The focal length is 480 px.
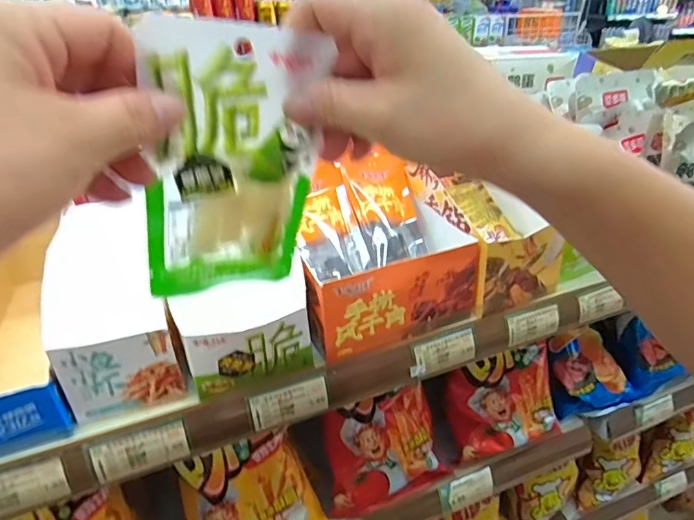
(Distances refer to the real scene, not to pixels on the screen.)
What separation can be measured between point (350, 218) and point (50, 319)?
237 millimetres

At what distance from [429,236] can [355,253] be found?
0.271 feet

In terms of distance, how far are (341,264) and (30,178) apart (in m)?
0.288

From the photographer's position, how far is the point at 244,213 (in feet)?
0.883

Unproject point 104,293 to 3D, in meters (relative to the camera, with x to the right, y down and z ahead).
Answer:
(-0.165, 0.022, 0.342)

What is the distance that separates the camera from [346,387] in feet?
1.282

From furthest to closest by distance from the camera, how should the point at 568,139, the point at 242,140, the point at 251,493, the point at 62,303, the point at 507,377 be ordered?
the point at 507,377
the point at 251,493
the point at 62,303
the point at 242,140
the point at 568,139

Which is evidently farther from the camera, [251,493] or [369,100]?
[251,493]

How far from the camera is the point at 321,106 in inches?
8.77

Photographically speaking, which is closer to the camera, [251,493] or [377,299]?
[377,299]

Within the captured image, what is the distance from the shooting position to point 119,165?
218 mm

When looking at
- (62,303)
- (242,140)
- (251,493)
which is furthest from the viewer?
(251,493)

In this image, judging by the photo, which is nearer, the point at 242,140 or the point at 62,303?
the point at 242,140

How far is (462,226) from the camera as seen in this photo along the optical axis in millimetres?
409

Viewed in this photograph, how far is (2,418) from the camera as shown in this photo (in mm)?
321

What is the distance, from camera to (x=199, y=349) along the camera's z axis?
340 mm

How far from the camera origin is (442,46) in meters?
0.187

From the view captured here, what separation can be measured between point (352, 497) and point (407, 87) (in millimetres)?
446

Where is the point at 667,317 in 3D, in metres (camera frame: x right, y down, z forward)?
(0.156, 0.028, 0.221)

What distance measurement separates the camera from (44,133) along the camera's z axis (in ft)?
0.502

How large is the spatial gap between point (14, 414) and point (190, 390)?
0.340ft

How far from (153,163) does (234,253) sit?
82mm

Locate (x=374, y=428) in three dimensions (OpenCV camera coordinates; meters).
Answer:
(0.030, 0.176, 0.504)
